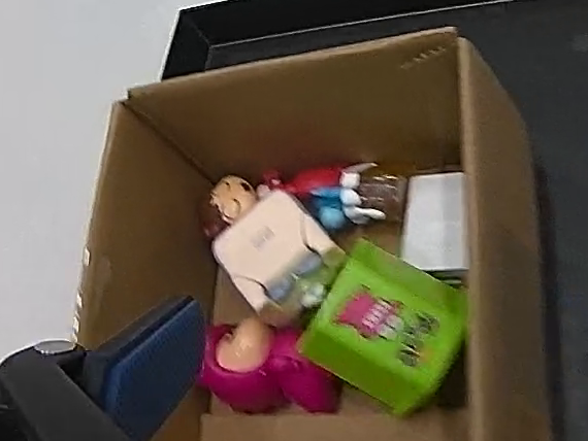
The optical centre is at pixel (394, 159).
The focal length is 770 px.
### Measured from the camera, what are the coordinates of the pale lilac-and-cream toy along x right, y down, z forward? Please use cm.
[-4.8, 5.0, 30.3]

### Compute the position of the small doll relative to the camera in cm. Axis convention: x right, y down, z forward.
[-7.5, 3.3, 33.7]

